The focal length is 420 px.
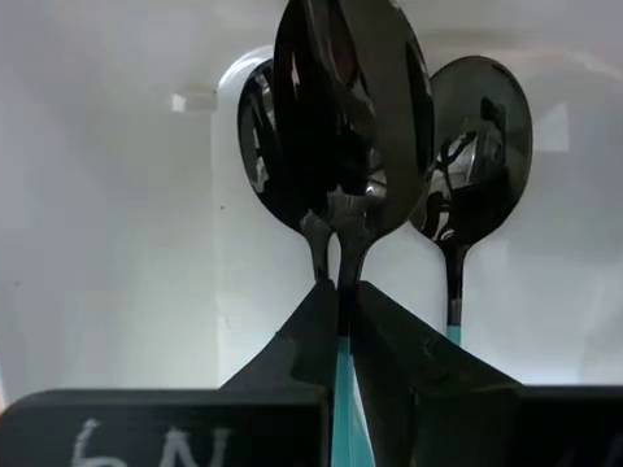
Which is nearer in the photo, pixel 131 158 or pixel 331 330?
pixel 331 330

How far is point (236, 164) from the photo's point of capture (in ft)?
0.453

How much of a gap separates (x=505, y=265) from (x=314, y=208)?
68 mm

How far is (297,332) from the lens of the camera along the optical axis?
7.4cm

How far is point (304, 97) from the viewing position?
0.089 meters

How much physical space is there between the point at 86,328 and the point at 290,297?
0.069 m

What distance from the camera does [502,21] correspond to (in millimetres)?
110

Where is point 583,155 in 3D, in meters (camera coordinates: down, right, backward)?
(-0.022, 0.075, -0.115)

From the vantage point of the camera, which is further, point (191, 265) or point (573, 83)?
point (191, 265)

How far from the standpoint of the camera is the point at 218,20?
0.415ft

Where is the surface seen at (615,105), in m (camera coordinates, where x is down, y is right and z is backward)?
(-0.034, 0.080, -0.110)

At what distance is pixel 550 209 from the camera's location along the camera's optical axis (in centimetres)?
12.1

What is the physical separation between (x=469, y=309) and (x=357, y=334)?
0.189ft

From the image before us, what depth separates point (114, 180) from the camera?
0.326 ft

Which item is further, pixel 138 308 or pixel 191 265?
pixel 191 265

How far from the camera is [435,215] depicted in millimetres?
122

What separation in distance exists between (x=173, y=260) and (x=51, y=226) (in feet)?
0.157
